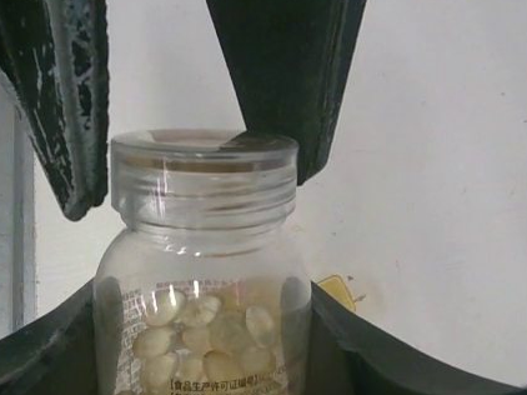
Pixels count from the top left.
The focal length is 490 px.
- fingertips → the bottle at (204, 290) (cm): 5.7
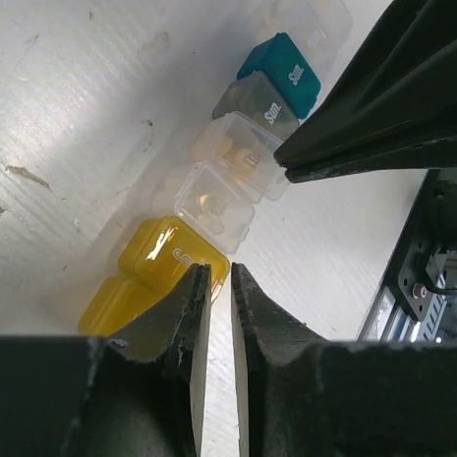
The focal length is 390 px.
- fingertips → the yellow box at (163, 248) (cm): 2.4
